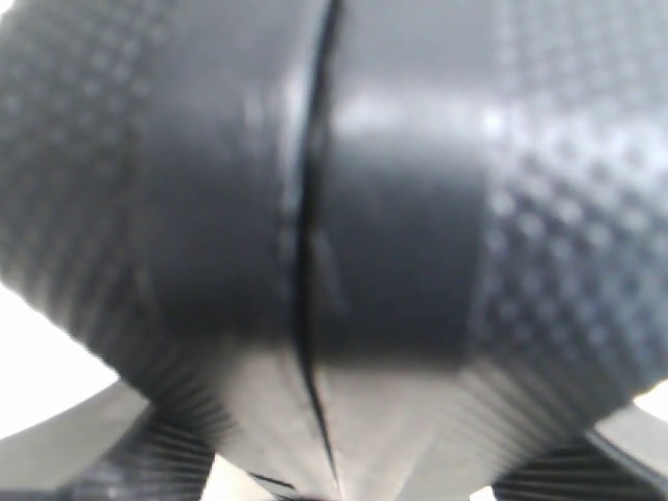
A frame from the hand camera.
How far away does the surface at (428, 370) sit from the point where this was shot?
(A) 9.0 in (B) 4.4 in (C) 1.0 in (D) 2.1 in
D
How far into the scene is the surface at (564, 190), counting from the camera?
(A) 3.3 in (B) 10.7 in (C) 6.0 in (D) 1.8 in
D
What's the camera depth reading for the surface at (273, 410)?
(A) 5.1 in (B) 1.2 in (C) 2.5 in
C
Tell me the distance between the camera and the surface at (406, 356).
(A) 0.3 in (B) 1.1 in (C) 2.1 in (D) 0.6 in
C
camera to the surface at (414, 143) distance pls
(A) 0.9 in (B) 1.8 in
B
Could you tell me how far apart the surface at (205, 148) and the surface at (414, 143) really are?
0.8 in
